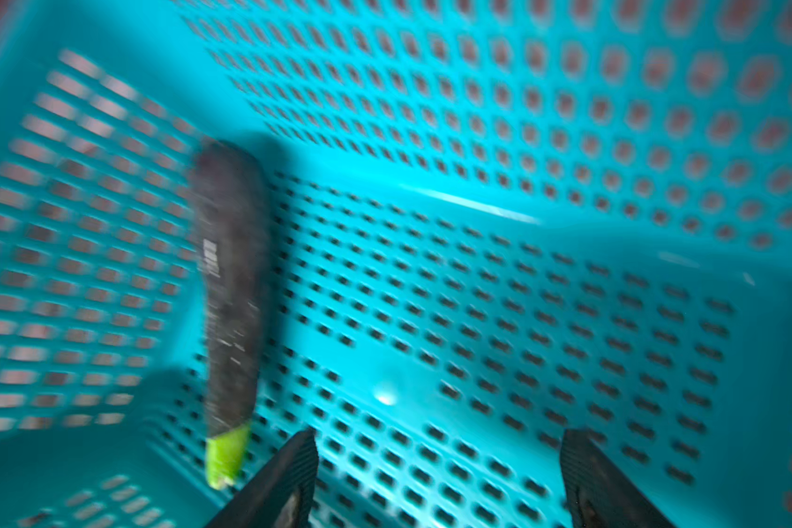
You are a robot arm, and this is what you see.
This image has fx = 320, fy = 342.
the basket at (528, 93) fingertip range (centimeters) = 11.2
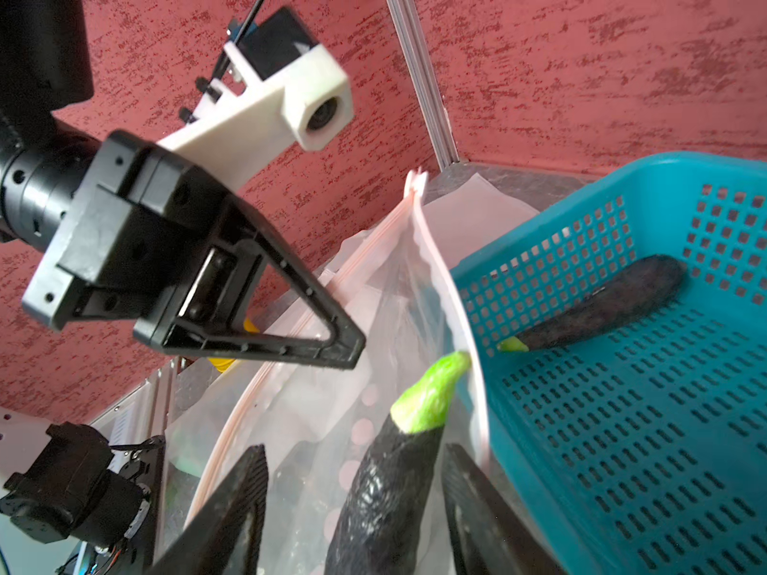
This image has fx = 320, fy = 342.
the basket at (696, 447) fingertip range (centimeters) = 26.8
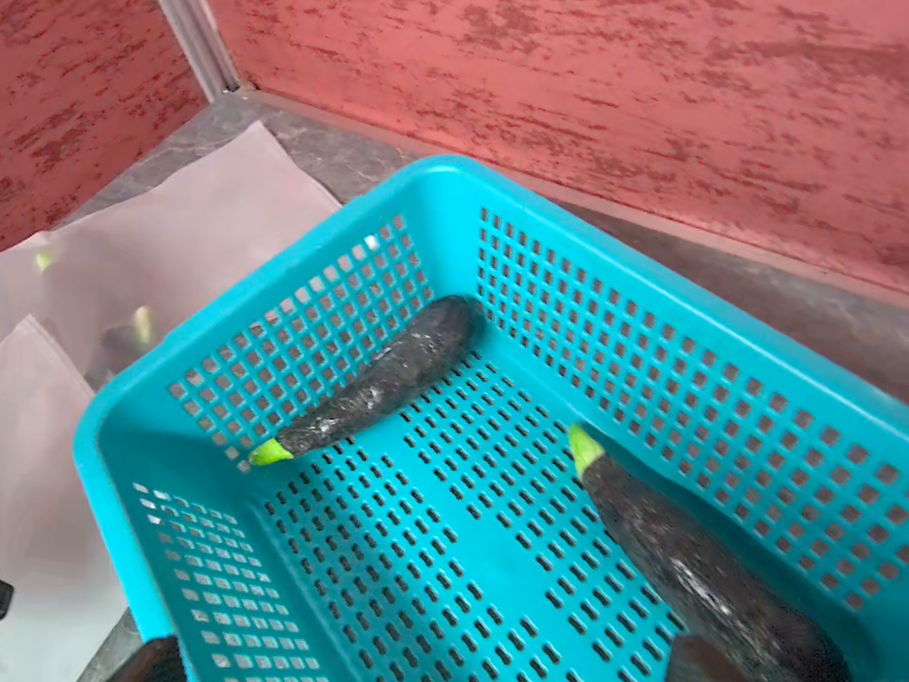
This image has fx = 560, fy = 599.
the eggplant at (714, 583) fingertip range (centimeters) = 20.2
